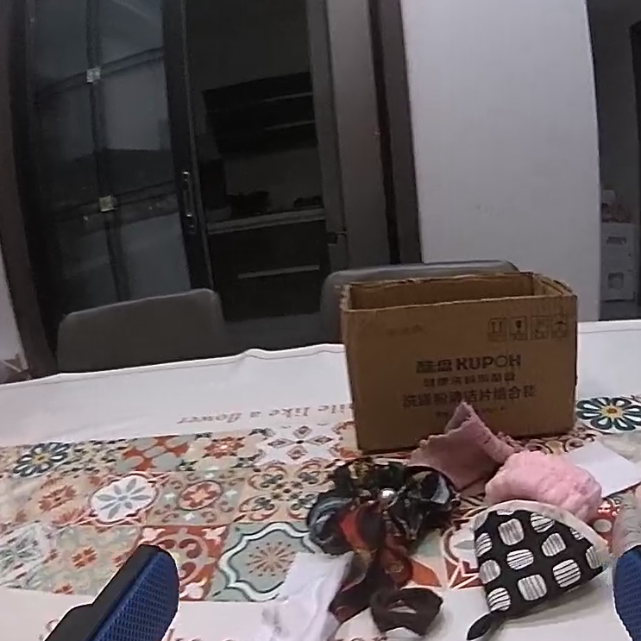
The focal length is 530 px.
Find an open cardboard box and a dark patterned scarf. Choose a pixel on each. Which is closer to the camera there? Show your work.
Open cardboard box: at (460, 361), depth ≈ 50.3 cm
Dark patterned scarf: at (380, 515), depth ≈ 39.7 cm
Depths: 39.7 < 50.3
Answer: dark patterned scarf
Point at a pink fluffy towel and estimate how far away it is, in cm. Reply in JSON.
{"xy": [544, 480], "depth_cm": 39.2}
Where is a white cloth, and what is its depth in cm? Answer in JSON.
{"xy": [298, 608], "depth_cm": 33.8}
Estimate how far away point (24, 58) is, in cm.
132.1
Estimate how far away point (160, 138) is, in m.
1.521
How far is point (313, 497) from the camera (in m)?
0.482
